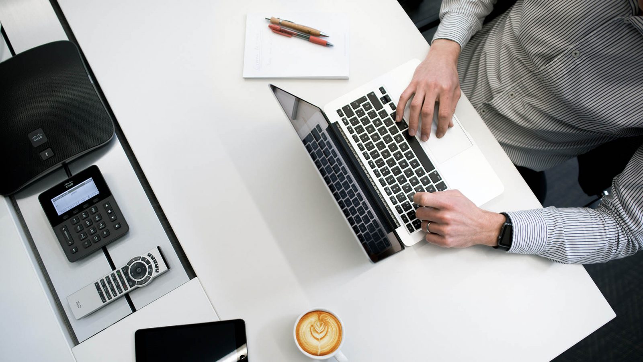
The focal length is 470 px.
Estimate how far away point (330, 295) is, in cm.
83.7
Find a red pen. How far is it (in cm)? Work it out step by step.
Pixel: (297, 35)
Edge pixels: (268, 26), (332, 44)
Apparent span = √((332 - 268)² + (44 - 26)²) = 66 px
True span ≈ 13.6 cm
Depth = focal length × true span / apparent span = 470 × 13.6 / 66 = 96.8 cm
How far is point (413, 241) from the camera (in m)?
0.83
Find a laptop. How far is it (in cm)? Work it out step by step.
Pixel: (386, 159)
Edge pixels: (270, 86), (480, 204)
Apparent span = √((480 - 270)² + (204 - 86)²) = 241 px
True span ≈ 44.0 cm
Depth = focal length × true span / apparent span = 470 × 44.0 / 241 = 85.8 cm
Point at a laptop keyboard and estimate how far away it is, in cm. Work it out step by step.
Pixel: (390, 154)
Edge pixels: (360, 97), (420, 223)
Apparent span = √((420 - 360)² + (223 - 97)²) = 140 px
True span ≈ 25.8 cm
Depth = focal length × true span / apparent span = 470 × 25.8 / 140 = 86.6 cm
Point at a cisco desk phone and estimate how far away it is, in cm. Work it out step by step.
Pixel: (83, 214)
Edge pixels: (71, 176), (96, 250)
Apparent span = √((96 - 71)² + (250 - 176)²) = 78 px
True span ≈ 14.7 cm
Depth = focal length × true span / apparent span = 470 × 14.7 / 78 = 88.6 cm
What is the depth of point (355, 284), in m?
0.84
